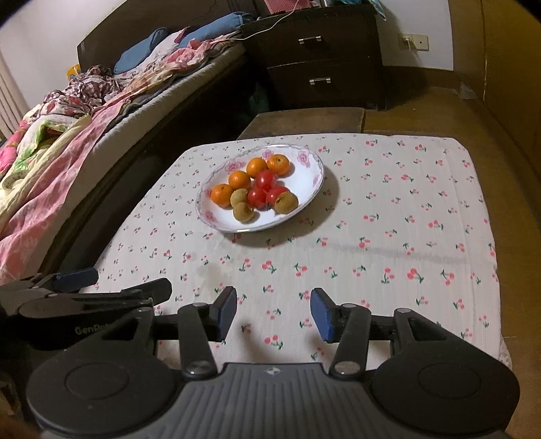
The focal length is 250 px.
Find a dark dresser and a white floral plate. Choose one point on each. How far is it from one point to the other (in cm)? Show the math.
Dark dresser: pixel (320, 57), depth ≈ 84.5 cm
White floral plate: pixel (305, 176), depth ≈ 35.7 cm
Difference across the image ≈ 67.1 cm
Depth difference = 84.5 − 35.7 = 48.8 cm
Total distance = √(difference across the image² + depth difference²) = √(67.1² + 48.8²) = 83.0 cm
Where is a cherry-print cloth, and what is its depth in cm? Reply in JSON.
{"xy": [395, 230], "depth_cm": 26.7}
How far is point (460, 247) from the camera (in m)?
0.224
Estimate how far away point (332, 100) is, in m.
1.002
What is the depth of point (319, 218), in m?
0.315
